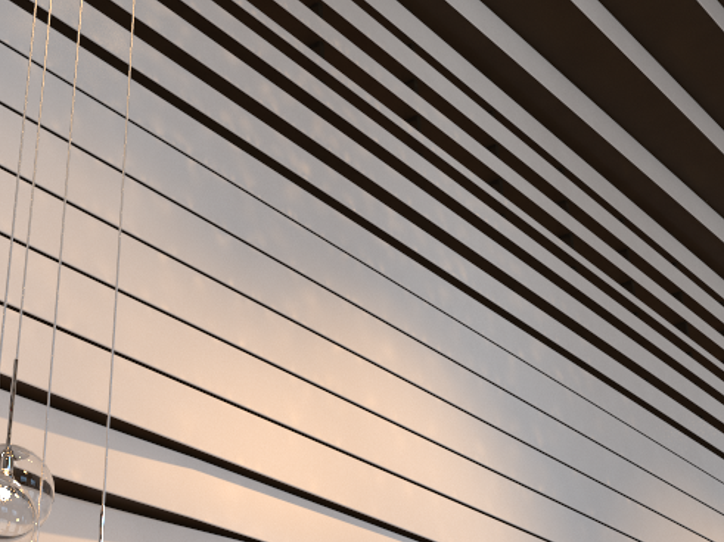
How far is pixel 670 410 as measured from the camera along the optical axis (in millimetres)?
6134

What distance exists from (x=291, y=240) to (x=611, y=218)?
275cm

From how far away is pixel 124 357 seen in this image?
3345 millimetres

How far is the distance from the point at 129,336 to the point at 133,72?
0.85 metres

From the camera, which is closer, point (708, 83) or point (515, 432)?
point (515, 432)

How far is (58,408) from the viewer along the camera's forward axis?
3177mm

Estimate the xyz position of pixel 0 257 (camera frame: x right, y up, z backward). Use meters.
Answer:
(-0.86, 0.03, -3.10)

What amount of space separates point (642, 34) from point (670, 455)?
1.98 meters

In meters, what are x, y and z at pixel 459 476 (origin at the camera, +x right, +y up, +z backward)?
(0.33, -0.71, -4.42)

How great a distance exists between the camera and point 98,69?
11.9 feet

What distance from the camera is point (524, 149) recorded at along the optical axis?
587 cm

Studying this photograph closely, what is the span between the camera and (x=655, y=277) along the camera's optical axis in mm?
6796

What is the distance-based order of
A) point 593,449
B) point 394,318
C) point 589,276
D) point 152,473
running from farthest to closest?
point 589,276 > point 593,449 > point 394,318 > point 152,473

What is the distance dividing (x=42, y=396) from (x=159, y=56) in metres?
1.21

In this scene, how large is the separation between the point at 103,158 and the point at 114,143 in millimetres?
72

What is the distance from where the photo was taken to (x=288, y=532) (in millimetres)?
3648

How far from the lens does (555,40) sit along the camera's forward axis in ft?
19.6

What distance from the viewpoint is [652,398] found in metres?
6.01

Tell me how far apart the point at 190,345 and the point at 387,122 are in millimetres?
1687

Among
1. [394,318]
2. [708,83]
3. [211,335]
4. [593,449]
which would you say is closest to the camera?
[211,335]

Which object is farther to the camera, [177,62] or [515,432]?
[515,432]

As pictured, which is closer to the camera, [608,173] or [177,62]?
[177,62]

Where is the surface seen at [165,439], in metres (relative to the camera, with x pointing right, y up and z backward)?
(-0.51, -0.44, -3.37)
